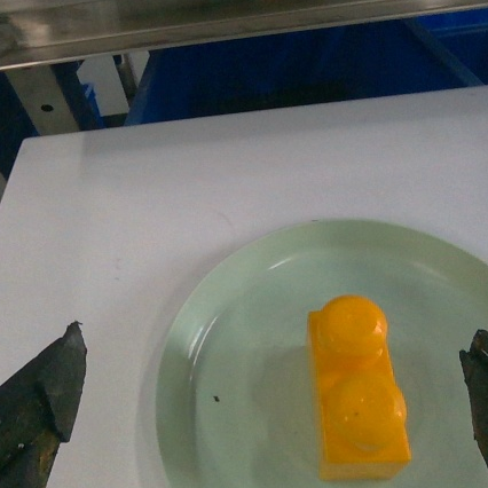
1. Going by the picture, should the yellow block near (361,406) be shifted left or right to make it more off-centre?
a. left
b. right
b
2. If someone blew on the yellow block near (361,406) from the side facing the middle of the photo, which way would it drift in the image, left or right?
a. right
b. left
a
